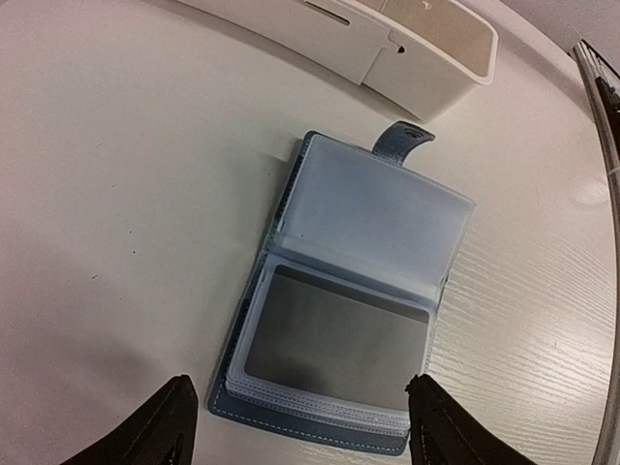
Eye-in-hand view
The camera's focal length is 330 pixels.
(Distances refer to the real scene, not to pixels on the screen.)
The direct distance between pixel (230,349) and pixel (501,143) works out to 25.7 cm.
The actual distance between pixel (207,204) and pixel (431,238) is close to 12.4 cm.
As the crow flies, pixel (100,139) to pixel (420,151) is 20.7 cm.
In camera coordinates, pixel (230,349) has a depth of 14.4 cm.
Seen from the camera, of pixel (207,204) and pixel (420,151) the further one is pixel (420,151).
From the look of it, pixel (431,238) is 17.6 cm from the camera.
